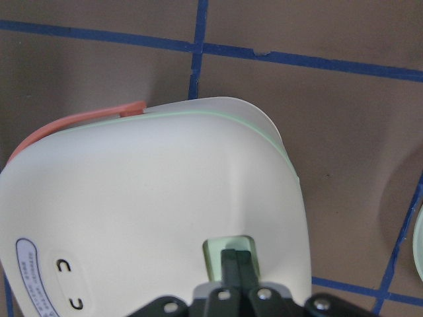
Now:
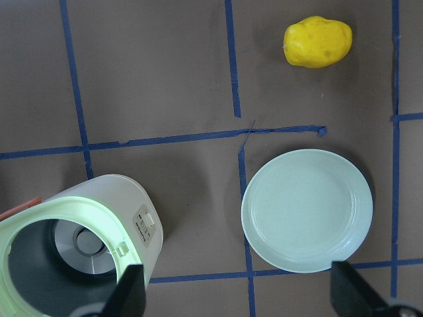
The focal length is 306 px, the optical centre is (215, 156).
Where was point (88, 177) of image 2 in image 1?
[189, 95]
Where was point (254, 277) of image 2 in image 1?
[386, 300]
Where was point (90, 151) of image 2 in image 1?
[204, 55]
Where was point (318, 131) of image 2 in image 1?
out of view
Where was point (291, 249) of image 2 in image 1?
out of view
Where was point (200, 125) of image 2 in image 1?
[400, 52]
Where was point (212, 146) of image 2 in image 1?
[405, 93]
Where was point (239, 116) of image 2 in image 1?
out of view
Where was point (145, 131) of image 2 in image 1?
[302, 42]
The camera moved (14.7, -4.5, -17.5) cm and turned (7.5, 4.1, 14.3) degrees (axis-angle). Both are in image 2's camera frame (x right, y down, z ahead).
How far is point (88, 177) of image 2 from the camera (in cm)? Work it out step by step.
Match in image 1: (189, 95)
Lens distortion: small
Corrected for the turn = (189, 95) rotated by (-7.5, -4.1, -14.3) degrees = (158, 146)
Parallax in x = 158 - 88 = 70 px
Pixels from centre = 158 - 215 = -57 px
Depth = (focal length × move right - pixels from centre × move ahead) / parallax = (306 × 14.7 - (-57) × (-17.5)) / 70 = (4498.2 - 997.5) / 70 = 3500.7 / 70 = 50.0 cm
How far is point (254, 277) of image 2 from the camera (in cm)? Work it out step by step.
Match in image 1: (386, 300)
Lens distortion: small
Corrected for the turn = (386, 300) rotated by (-7.5, -4.1, -14.3) degrees = (403, 298)
Parallax in x = 403 - 254 = 149 px
Pixels from centre = 403 - 215 = 188 px
Depth = (focal length × move right - pixels from centre × move ahead) / parallax = (306 × 14.7 - 188 × (-17.5)) / 149 = (4498.2 - (-3290)) / 149 = 7788.2 / 149 = 52.3 cm
